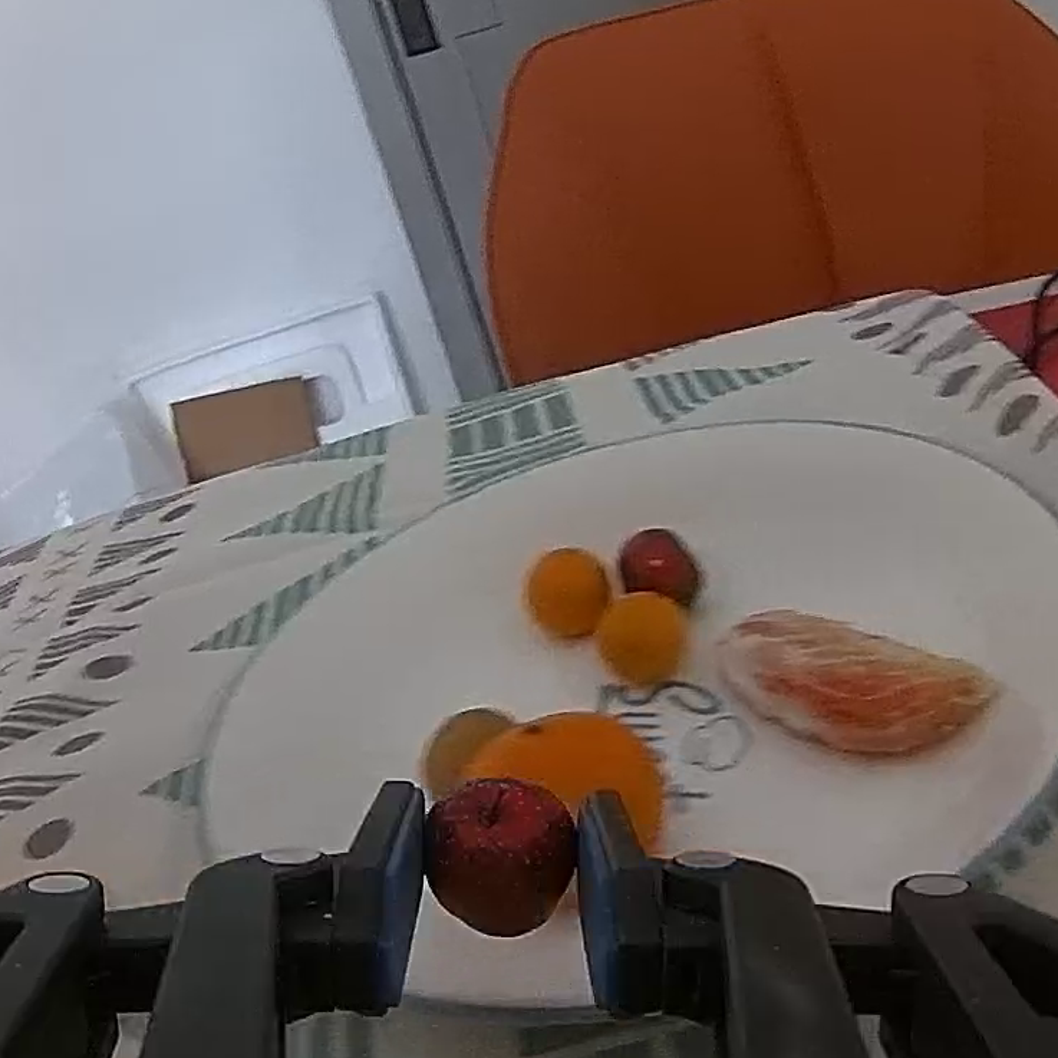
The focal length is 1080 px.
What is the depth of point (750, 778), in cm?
23.1
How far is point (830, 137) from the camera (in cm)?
68.9
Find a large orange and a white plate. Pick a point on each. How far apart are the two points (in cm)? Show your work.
Large orange: pixel (577, 750), depth ~ 20.7 cm
White plate: pixel (880, 530), depth ~ 26.6 cm
Gap in the image plane ~ 9.4 cm
Depth gap = 26.6 - 20.7 = 5.9 cm
Straight-line distance = sqrt(gap in the image plane**2 + depth gap**2) = sqrt(9.4**2 + 5.9**2) = 11.1 cm
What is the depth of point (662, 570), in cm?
28.2
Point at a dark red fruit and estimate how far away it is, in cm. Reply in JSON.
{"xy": [497, 860], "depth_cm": 12.0}
